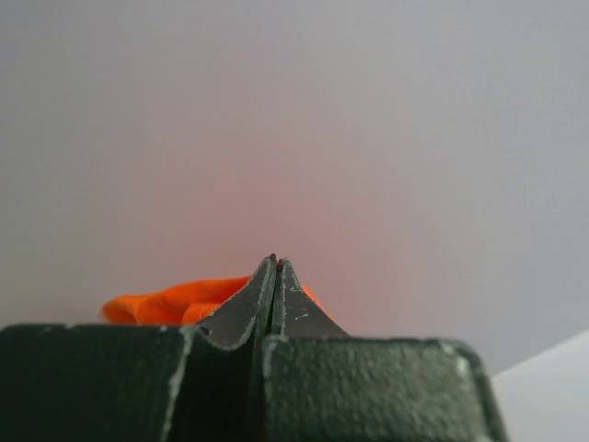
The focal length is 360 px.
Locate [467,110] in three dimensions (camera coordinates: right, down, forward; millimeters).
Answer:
(180, -117, 371)

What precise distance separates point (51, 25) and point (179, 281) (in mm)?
289

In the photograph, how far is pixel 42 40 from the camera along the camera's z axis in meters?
0.258

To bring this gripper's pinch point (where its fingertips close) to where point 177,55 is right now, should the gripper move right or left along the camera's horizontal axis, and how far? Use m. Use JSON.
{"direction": "left", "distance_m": 0.085}

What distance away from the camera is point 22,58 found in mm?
264

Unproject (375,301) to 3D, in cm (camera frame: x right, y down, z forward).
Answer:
(12.7, 12.0, 55.4)

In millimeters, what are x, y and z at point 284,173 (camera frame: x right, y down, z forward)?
(-9, -51, 370)

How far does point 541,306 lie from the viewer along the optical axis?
2.247 feet

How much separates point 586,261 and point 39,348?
78.8cm

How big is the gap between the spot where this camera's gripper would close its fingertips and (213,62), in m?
0.210

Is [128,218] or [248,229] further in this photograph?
[248,229]

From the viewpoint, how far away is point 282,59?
0.296 m

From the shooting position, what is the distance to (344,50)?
0.300 meters

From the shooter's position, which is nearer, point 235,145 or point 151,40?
point 151,40

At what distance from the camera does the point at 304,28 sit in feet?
0.927

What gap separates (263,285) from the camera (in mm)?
111

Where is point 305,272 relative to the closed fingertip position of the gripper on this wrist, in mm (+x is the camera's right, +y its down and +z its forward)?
(22, 46, 325)

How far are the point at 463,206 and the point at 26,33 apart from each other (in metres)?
0.472

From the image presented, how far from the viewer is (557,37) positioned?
0.344 metres

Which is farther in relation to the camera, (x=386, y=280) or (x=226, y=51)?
(x=386, y=280)

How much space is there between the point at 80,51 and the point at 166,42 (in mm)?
63

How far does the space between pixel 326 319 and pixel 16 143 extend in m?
0.339

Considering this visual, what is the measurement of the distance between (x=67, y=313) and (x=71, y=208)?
176 mm

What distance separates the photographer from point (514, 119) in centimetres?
39.2

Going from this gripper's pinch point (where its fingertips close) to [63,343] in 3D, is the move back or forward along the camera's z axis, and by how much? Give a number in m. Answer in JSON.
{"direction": "back", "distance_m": 0.116}

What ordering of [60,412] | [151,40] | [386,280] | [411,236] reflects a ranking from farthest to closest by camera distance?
1. [386,280]
2. [411,236]
3. [151,40]
4. [60,412]

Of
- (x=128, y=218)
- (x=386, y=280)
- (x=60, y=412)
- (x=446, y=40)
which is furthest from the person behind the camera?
(x=386, y=280)
